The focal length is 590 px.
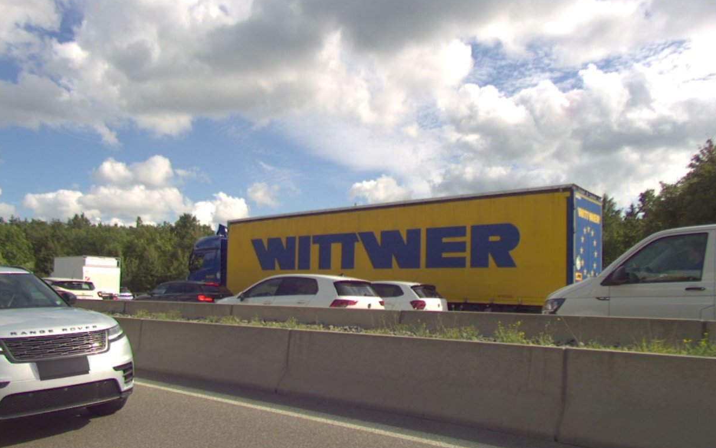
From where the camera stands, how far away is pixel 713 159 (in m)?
30.2

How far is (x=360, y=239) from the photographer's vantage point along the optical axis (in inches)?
773

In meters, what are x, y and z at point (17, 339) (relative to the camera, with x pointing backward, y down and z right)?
(-7.15, 1.43, -4.38)

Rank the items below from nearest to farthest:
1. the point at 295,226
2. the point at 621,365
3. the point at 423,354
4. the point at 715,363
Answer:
the point at 715,363 → the point at 621,365 → the point at 423,354 → the point at 295,226

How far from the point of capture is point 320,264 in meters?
20.5

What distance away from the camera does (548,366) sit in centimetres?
552

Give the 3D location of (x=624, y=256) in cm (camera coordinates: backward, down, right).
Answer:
(-779, 42, 337)

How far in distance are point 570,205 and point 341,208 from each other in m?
7.46

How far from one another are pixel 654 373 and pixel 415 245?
13357mm

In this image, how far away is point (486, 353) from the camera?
590 centimetres

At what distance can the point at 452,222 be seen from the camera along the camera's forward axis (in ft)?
57.9

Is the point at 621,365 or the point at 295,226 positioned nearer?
the point at 621,365

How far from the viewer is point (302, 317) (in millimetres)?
9063

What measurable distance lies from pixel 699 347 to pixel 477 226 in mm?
11973

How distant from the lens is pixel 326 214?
20.6m

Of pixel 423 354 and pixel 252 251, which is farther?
pixel 252 251

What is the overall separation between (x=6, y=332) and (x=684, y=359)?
24.2ft

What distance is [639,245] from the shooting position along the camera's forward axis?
25.4 feet

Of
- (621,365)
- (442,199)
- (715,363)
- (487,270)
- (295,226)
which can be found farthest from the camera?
(295,226)

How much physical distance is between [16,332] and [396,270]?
1279cm

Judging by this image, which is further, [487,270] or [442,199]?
[442,199]

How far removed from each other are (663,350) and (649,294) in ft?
7.73

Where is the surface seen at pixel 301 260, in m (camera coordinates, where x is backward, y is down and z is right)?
(-21.09, 1.29, -2.06)
